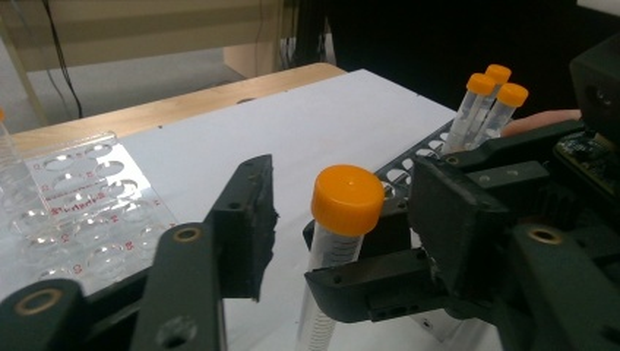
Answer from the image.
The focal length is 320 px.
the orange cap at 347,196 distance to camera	9 cm
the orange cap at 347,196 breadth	2 cm
